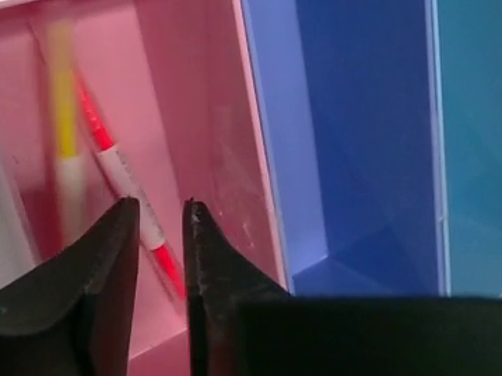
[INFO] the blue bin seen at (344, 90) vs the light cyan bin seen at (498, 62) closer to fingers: blue bin
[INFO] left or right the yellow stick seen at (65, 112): left
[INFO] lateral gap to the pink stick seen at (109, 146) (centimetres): left: 2.2
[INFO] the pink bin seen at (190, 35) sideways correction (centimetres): right: 0.9
